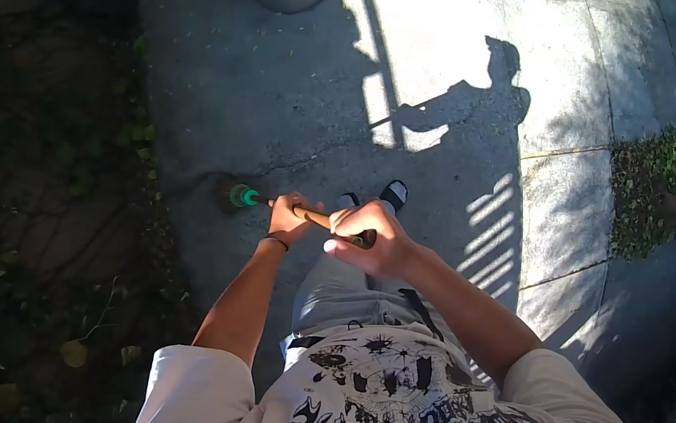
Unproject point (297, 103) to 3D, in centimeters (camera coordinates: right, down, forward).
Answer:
(-17.8, -48.9, 133.0)

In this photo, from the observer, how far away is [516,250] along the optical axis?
56.72 inches

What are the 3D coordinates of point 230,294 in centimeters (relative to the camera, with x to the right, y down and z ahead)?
(-16.7, 13.2, 45.1)

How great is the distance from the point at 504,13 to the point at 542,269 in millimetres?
1572

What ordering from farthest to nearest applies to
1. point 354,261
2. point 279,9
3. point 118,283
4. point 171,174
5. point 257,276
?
point 171,174, point 279,9, point 118,283, point 257,276, point 354,261

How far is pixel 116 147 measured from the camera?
132.8 centimetres

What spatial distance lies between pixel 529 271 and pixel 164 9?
2610mm

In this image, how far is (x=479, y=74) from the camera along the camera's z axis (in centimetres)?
128.5

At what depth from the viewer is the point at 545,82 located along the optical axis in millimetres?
1440

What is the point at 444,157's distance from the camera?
1369 mm

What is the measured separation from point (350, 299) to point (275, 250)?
0.203 metres

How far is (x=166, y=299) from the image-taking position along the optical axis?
5.220 ft

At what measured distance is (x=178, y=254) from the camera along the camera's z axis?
153.0 cm

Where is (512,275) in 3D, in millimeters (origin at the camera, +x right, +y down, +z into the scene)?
(955, 346, 1461)

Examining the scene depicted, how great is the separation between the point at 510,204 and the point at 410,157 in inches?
23.72

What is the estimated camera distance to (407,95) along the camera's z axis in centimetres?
131.8

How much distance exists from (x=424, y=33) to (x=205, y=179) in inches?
49.95

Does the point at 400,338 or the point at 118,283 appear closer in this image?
the point at 400,338

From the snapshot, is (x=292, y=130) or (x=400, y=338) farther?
(x=292, y=130)

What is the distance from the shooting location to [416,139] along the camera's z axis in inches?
53.24

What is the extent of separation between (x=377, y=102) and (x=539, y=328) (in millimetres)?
1843

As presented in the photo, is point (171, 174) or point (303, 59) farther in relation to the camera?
point (171, 174)

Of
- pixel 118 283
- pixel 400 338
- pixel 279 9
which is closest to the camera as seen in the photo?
pixel 400 338
